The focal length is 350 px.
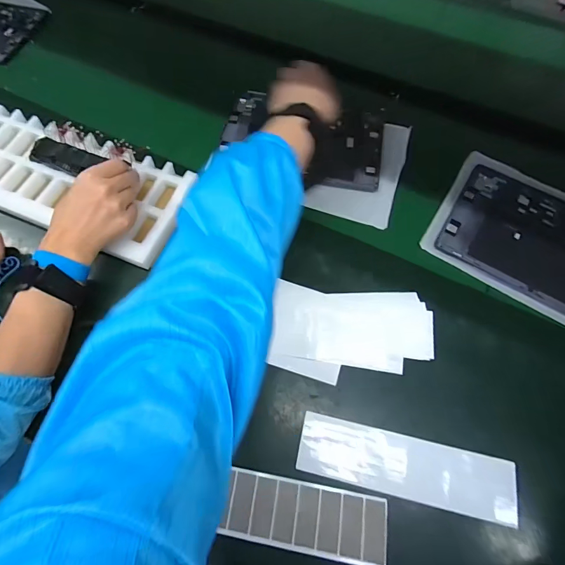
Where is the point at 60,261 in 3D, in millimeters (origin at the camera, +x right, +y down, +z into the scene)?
(-248, -25, 385)

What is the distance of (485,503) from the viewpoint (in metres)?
0.374

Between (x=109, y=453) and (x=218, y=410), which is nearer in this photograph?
(x=109, y=453)

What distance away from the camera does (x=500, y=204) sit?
0.518m

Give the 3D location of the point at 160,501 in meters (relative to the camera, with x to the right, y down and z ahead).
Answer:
(-0.054, 0.095, 0.160)

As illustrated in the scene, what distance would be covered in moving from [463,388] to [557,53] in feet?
4.022

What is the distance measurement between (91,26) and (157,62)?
6.24 inches

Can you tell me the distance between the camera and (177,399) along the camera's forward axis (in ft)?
0.632

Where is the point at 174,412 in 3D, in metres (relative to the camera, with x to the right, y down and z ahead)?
(-0.057, 0.067, 0.188)

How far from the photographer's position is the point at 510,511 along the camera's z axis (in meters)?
0.372

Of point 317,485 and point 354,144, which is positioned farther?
point 354,144

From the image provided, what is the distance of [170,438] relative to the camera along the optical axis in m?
0.179

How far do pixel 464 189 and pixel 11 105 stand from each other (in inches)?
28.11

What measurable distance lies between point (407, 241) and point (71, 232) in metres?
0.422

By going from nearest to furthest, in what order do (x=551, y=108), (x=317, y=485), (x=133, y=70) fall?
(x=317, y=485) → (x=133, y=70) → (x=551, y=108)

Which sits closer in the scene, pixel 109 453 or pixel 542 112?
pixel 109 453

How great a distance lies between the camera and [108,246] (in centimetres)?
44.7

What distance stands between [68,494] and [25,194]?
0.472 m

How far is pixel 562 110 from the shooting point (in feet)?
3.596

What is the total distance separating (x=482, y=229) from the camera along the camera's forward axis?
0.506m

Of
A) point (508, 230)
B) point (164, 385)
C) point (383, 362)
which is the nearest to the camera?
point (164, 385)

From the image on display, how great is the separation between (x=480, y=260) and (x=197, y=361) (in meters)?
0.418

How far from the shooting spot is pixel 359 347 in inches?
16.91
